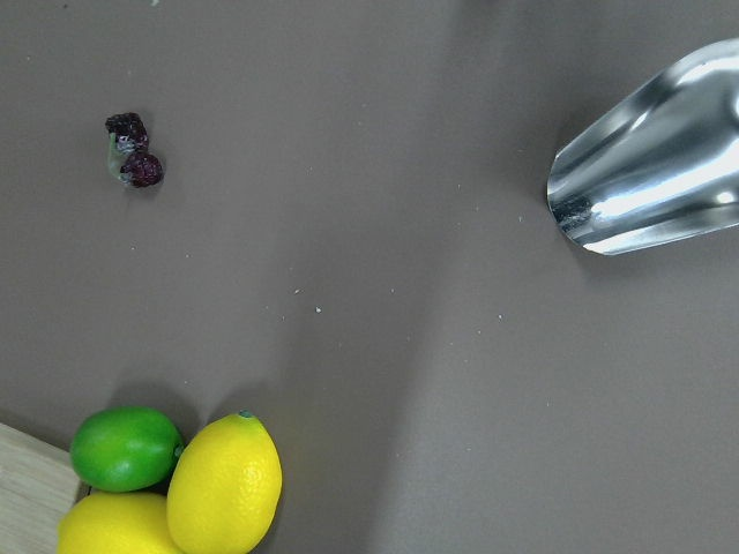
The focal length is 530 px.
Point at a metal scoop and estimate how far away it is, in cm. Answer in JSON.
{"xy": [648, 179], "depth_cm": 30.5}
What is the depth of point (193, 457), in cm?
31.8
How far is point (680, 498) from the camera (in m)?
0.318
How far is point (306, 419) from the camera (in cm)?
35.5
